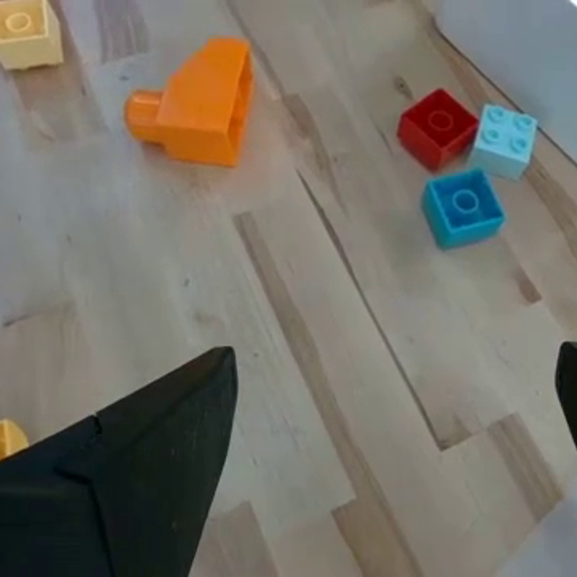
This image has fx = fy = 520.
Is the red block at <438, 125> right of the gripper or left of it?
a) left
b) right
b)
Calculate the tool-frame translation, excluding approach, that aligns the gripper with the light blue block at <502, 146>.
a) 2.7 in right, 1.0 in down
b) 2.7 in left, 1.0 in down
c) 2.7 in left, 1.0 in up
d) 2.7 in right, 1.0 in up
d)
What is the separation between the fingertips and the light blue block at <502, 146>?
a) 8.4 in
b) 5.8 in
a)
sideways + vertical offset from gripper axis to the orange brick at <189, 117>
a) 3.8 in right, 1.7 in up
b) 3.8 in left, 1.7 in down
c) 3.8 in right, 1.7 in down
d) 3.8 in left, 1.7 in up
d)
